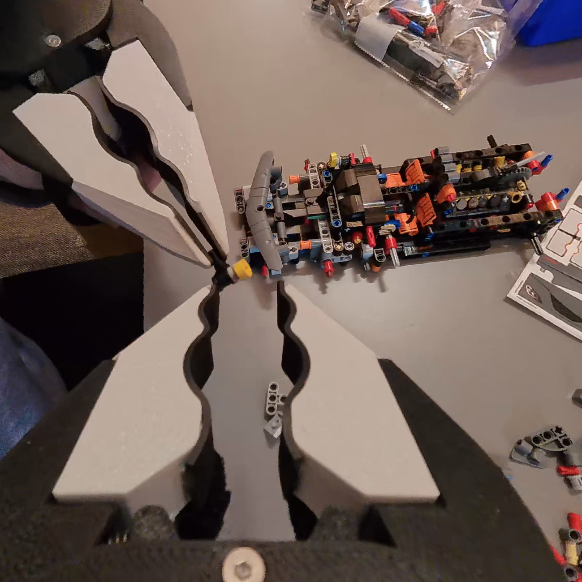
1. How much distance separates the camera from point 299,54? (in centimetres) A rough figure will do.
42 centimeters
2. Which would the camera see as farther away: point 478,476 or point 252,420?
point 252,420
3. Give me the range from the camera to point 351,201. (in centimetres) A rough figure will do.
29 centimeters
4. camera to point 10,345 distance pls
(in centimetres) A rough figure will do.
26 centimeters
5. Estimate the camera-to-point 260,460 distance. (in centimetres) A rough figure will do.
24 centimeters
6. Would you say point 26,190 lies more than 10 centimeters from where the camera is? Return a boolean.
true
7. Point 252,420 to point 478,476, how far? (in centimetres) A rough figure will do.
20 centimeters
